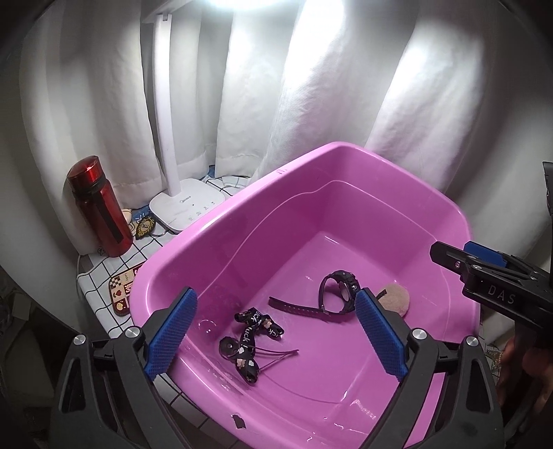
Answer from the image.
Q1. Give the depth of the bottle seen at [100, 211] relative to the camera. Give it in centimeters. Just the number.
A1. 24.9

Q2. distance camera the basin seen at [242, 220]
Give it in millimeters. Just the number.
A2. 191

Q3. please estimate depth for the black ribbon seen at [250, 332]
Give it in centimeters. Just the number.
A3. 25.9

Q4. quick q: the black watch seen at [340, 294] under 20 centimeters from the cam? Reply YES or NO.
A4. NO

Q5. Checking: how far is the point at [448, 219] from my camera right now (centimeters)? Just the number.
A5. 24.8

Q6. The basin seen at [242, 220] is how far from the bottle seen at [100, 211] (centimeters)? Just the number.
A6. 25.8

